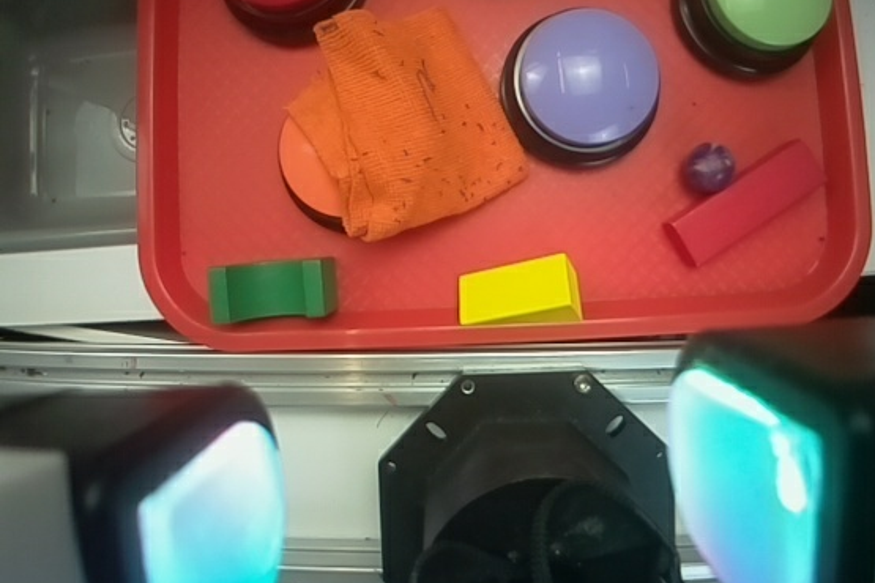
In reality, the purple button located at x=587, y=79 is 73 mm wide.
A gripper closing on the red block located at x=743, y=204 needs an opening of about 28 mm.
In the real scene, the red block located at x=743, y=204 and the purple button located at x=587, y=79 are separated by 110 mm, point to point.
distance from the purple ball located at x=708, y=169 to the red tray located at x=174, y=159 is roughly 296 mm
